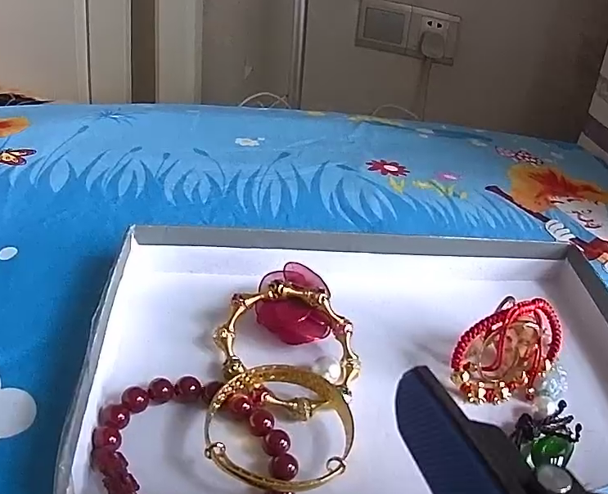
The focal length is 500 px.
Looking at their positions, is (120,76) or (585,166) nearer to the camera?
(585,166)

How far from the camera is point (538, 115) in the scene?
84.4 centimetres

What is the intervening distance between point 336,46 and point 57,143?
0.556 m

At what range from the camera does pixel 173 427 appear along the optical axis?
197 millimetres

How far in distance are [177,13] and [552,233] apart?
2.089ft

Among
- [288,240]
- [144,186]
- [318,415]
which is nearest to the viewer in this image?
[318,415]

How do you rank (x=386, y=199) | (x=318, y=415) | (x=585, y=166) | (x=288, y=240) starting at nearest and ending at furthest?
(x=318, y=415) < (x=288, y=240) < (x=386, y=199) < (x=585, y=166)

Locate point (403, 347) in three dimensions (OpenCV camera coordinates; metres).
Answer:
(0.054, 0.052, 0.259)

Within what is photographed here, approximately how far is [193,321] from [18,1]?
0.815m

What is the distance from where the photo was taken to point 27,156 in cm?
37.1

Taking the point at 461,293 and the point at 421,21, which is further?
the point at 421,21

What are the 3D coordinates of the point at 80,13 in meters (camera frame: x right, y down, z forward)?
(-0.369, -0.409, 0.744)

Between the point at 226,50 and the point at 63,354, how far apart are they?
71.6cm

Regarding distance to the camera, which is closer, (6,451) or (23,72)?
(6,451)

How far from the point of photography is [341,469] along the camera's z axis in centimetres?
18.1

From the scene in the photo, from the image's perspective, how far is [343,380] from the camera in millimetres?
227

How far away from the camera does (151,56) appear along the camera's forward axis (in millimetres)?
807

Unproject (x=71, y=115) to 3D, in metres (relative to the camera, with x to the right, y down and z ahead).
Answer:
(-0.217, -0.127, 0.432)

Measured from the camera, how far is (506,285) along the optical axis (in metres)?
0.316

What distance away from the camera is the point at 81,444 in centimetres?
16.0

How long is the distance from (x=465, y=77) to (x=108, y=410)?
81.5 cm

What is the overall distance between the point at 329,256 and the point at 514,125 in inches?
28.41

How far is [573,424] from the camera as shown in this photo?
227mm
